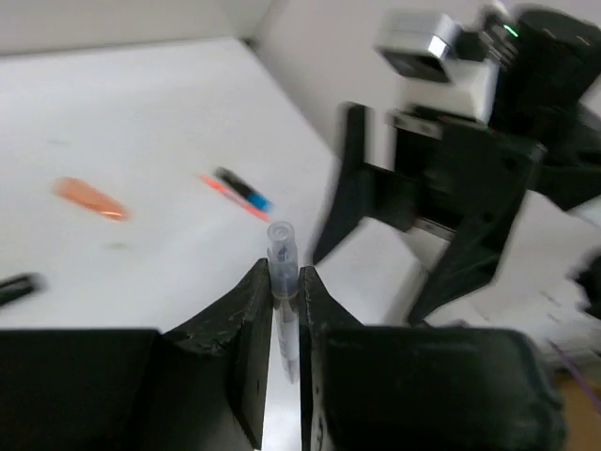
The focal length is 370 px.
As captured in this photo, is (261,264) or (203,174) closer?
(261,264)

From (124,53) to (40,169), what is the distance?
0.947 ft

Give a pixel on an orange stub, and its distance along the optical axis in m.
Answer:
(89,197), 0.476 m

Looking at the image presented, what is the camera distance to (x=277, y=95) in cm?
86.2

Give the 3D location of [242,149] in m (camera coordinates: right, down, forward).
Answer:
(-0.111, -0.151, 0.706)

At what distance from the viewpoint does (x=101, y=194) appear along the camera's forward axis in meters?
0.489

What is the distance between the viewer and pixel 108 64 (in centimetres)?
60.5

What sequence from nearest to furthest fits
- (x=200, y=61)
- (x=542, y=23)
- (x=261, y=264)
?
(x=261, y=264), (x=542, y=23), (x=200, y=61)

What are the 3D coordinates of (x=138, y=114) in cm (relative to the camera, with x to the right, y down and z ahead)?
(-26.4, -18.7, 59.7)

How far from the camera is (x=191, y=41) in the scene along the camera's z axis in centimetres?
76.2

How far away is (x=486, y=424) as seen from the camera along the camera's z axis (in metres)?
0.029

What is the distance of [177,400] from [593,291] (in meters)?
0.562

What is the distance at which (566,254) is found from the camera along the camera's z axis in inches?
29.79

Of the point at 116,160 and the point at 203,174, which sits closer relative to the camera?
the point at 116,160

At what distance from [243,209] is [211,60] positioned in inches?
14.23

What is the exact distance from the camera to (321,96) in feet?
2.931

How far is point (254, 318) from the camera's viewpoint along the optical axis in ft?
0.292

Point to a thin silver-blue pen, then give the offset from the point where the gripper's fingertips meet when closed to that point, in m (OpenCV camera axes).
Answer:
[282, 249], offset (0.000, -0.010, -0.021)

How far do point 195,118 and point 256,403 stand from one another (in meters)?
0.649
